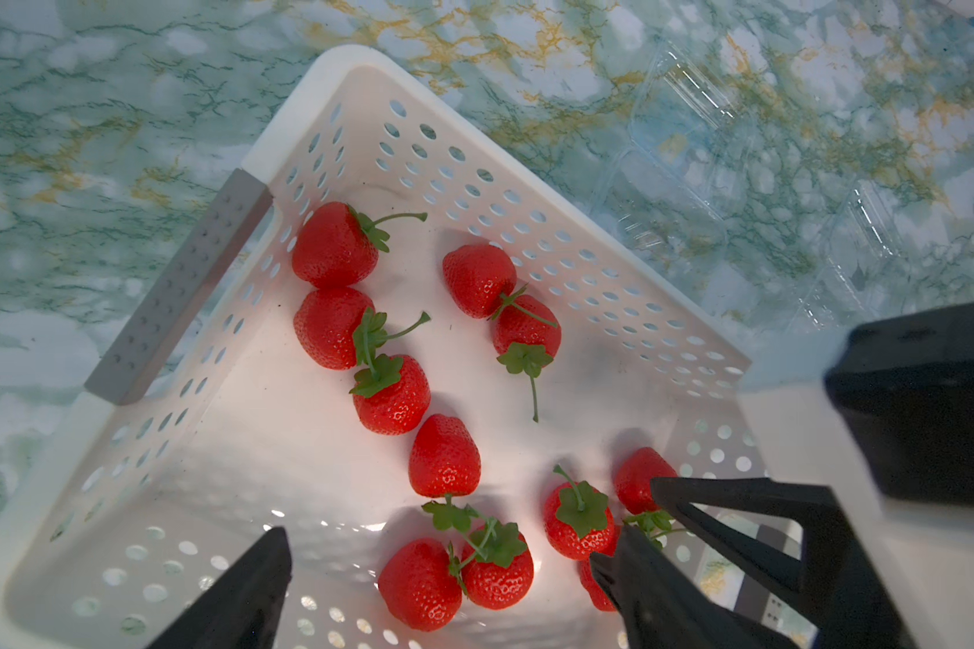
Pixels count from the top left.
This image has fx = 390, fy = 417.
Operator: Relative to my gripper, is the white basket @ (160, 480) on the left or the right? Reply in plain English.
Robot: To line up with the white basket @ (160, 480), the gripper must shift left.
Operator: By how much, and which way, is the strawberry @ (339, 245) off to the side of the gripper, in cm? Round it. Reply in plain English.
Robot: The lateral move that lines the hand up with the strawberry @ (339, 245) is 5 centimeters to the left.
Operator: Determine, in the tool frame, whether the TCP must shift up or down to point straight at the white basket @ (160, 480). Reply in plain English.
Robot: In the gripper's own frame, the vertical direction toward the white basket @ (160, 480) is down.
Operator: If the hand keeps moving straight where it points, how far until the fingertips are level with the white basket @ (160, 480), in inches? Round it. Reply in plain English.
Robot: The forward distance from the fingertips along the approach axis to the white basket @ (160, 480) is 3 inches.
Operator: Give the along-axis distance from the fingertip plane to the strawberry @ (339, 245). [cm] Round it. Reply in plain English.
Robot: Along where the gripper points, the separation between its tips and the strawberry @ (339, 245) is 13 centimeters.
